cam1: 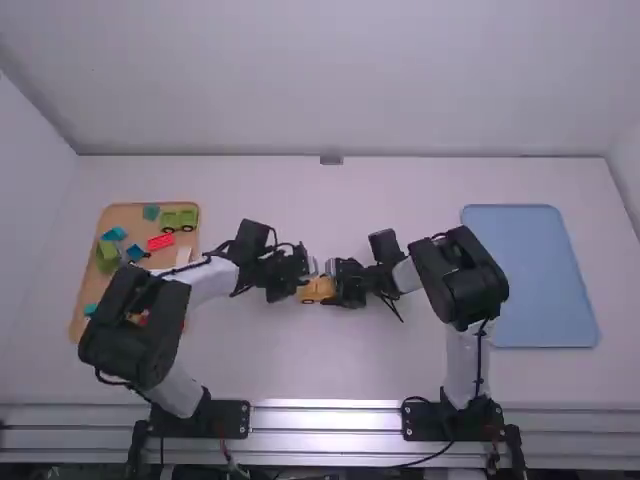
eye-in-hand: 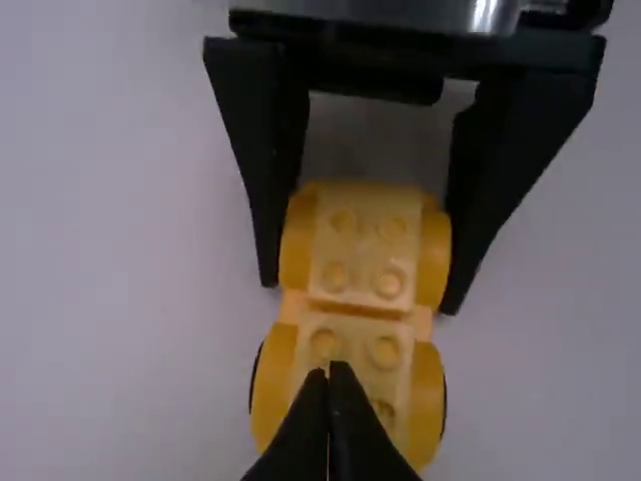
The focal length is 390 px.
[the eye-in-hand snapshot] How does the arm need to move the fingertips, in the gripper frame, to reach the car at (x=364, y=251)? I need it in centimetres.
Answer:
1.0 to the right; 2.0 up; 3.3 forward
